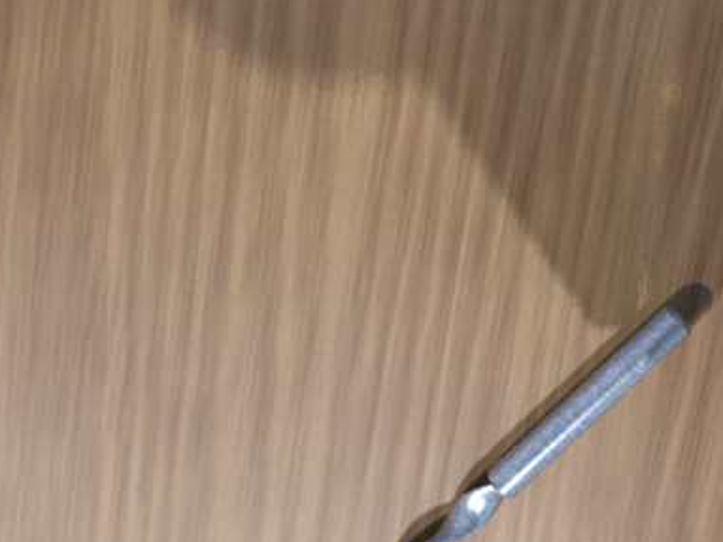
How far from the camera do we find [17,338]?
14.6 centimetres

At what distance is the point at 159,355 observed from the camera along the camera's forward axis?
14.5cm

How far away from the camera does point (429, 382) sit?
0.466 ft

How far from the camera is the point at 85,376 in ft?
0.48

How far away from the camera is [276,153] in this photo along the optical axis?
13.7 cm
